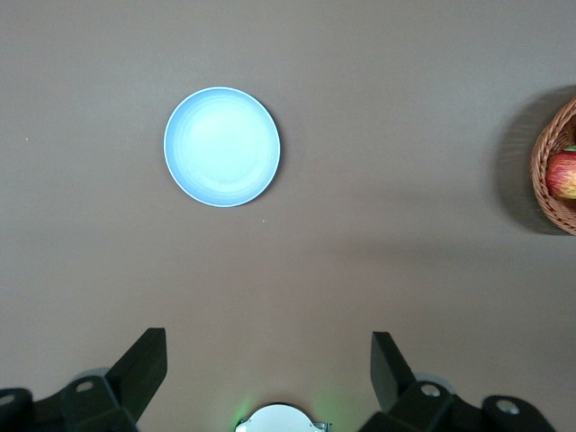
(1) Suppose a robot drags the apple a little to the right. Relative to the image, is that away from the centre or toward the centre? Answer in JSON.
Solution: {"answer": "away from the centre"}
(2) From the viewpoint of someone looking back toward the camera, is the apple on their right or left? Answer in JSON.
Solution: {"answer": "left"}
